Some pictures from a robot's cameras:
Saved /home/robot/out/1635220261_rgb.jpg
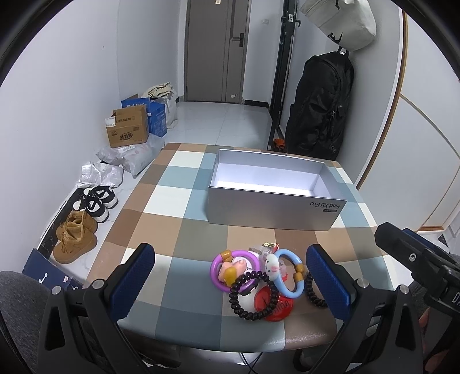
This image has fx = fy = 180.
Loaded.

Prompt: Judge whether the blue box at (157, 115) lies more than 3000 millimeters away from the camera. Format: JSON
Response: {"value": false}

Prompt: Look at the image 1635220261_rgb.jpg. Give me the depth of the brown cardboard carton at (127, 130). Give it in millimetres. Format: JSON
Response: {"value_mm": 923}

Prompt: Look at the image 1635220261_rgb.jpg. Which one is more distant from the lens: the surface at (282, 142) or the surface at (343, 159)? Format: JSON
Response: {"value": "surface at (282, 142)"}

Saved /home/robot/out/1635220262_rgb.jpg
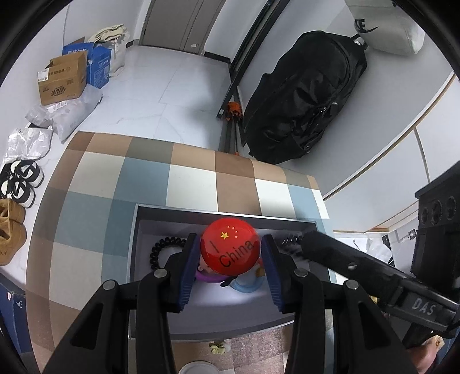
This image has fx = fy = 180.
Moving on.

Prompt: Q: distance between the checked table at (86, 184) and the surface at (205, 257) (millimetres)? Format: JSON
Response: {"value_mm": 166}

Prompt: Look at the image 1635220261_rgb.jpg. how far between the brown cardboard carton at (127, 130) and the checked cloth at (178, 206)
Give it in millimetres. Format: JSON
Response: {"value_mm": 968}

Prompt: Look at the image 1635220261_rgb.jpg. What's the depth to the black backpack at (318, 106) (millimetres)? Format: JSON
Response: {"value_mm": 445}

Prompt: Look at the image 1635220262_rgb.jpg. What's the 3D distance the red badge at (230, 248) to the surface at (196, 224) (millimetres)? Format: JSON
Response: {"value_mm": 50}

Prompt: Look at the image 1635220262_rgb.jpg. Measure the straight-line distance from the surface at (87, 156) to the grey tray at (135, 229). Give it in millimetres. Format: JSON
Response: {"value_mm": 152}

